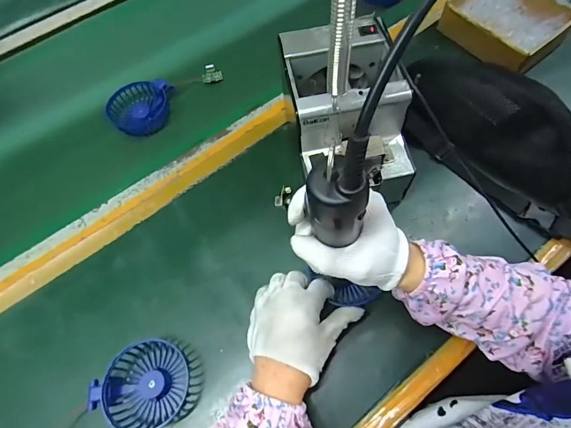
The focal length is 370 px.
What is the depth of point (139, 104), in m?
0.55
